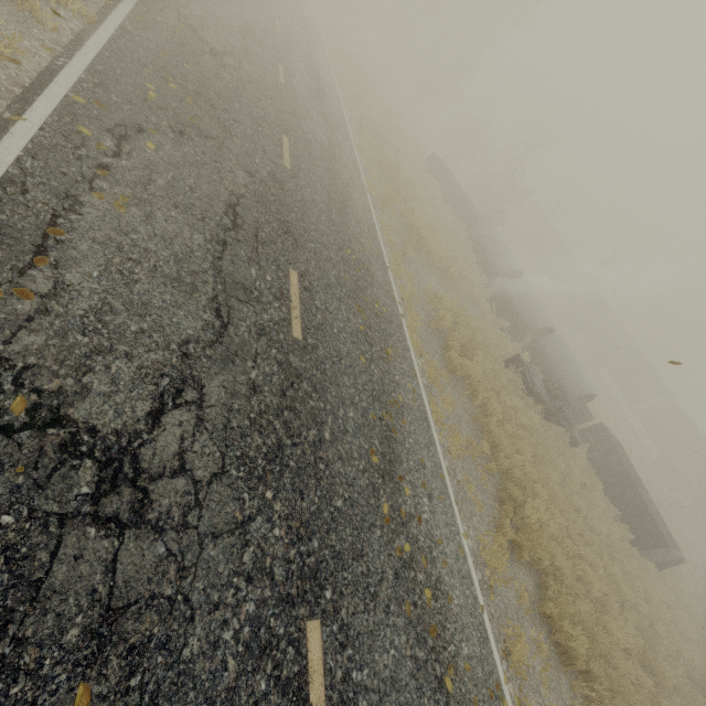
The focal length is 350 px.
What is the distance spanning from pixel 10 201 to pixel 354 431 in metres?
4.70

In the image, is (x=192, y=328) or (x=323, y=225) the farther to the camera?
(x=323, y=225)

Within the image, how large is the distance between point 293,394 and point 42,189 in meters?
3.54

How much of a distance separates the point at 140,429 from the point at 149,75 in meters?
6.46

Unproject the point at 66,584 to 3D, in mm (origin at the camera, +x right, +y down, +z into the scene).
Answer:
(-1959, 1582, 2416)

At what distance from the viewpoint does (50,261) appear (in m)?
3.42

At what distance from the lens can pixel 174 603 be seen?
9.06ft

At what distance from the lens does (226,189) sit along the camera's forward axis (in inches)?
237

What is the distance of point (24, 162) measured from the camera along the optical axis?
3764mm

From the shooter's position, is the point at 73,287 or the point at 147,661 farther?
the point at 73,287

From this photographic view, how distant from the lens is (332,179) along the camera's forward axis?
33.0 ft

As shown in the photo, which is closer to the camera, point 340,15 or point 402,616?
point 402,616

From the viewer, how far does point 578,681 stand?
6703 mm

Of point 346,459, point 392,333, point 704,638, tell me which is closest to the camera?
point 346,459

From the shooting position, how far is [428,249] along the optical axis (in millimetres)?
14789

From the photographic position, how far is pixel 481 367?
11.1m

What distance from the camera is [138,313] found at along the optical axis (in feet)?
12.4

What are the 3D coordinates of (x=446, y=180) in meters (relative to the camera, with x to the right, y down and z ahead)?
(6.39, -11.84, 24.20)

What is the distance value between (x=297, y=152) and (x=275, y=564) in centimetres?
915

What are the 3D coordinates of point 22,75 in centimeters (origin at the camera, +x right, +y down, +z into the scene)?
(-415, -349, 444)

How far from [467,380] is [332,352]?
19.7ft

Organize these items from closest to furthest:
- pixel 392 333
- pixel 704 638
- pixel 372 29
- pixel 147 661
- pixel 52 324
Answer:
pixel 147 661, pixel 52 324, pixel 392 333, pixel 704 638, pixel 372 29

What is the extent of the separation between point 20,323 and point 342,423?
12.1 feet
